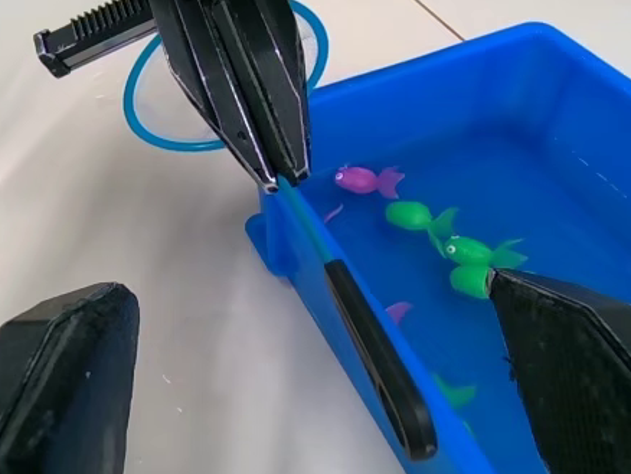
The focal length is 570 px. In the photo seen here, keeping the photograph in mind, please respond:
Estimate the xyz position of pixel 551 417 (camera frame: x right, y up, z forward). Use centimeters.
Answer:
(3.4, -2.6, 8.2)

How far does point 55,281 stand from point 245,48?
0.191m

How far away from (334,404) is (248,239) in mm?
97

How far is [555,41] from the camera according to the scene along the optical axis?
291mm

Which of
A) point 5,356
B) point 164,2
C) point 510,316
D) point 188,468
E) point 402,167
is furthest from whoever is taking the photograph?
point 402,167

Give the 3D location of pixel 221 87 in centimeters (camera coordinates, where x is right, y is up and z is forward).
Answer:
(-2.4, 3.8, 14.2)

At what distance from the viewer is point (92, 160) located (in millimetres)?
344

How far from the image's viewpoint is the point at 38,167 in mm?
340

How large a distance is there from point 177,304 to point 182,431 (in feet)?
0.207

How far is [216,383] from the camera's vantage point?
24.8cm

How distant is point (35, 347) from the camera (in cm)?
6.5

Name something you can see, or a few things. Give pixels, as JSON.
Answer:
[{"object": "small net", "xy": [301, 212]}]

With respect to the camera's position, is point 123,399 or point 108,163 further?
point 108,163

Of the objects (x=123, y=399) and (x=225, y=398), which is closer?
(x=123, y=399)

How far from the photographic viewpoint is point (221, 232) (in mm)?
298

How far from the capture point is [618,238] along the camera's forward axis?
290 millimetres

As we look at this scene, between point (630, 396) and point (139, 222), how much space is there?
277 mm

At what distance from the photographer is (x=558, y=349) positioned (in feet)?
0.260
